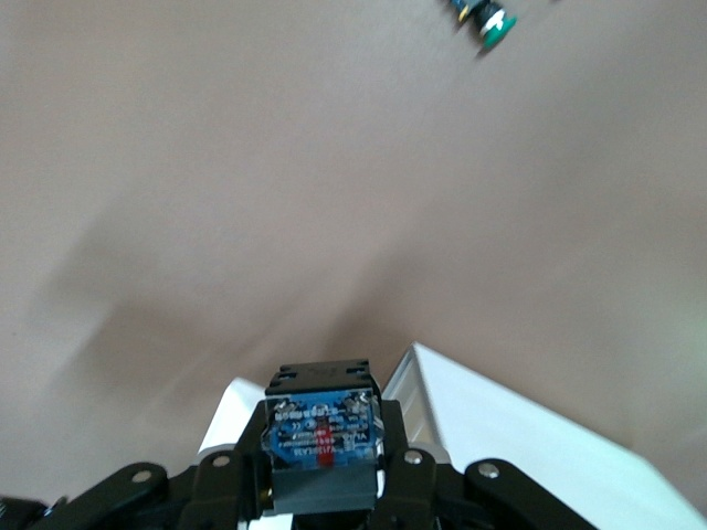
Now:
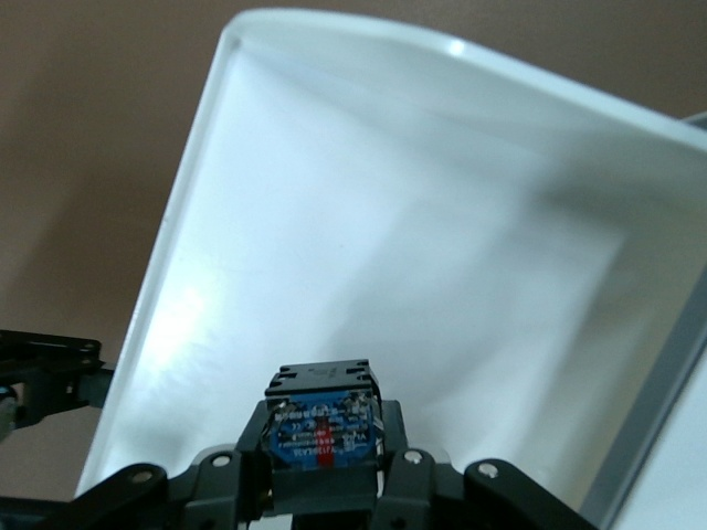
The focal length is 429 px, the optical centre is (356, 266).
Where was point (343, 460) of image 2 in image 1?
moved
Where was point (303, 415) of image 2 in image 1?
moved
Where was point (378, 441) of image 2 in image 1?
on the gripper
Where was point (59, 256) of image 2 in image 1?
[95, 358]
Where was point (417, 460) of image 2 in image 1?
on the gripper
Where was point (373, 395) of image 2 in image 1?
on the gripper
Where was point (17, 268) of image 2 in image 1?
[63, 363]
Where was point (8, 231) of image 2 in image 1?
[58, 337]
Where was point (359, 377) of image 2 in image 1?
on the gripper
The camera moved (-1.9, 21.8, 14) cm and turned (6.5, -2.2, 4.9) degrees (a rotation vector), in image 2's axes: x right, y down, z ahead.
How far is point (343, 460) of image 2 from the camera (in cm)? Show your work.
Same point in image 1: it moved, so can't triangulate
Depth by eye ≈ 12.9 cm
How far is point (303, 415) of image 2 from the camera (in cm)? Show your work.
Same point in image 1: it moved, so can't triangulate
Depth by eye ≈ 13.3 cm
